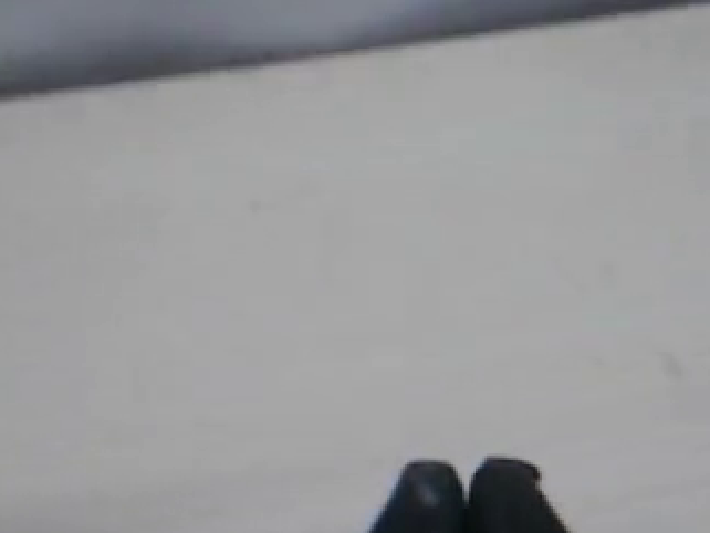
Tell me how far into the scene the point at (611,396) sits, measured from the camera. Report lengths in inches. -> I'd say 12.3 in.
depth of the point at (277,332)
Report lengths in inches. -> The depth is 12.9 in.
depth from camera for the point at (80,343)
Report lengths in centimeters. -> Depth: 33.0 cm.
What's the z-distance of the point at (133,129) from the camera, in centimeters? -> 36.3 cm or so.
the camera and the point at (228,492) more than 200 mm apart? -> yes
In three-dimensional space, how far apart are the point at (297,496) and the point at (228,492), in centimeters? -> Straight line: 1.9 cm.
